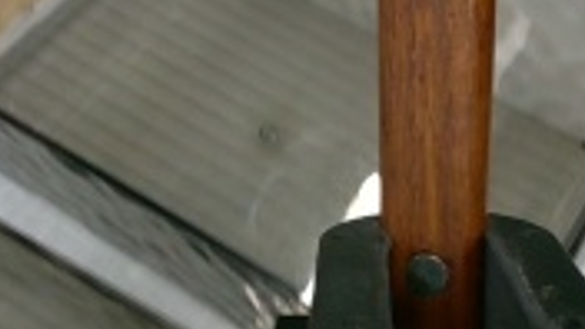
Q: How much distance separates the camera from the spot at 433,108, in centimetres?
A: 8.2 cm.
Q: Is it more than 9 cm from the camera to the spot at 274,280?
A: Yes.
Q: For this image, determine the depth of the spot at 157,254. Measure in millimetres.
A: 255 mm.
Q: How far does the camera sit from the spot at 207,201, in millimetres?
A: 300 mm.
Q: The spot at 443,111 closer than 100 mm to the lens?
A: Yes.
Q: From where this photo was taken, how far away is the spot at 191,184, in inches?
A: 12.0 in.
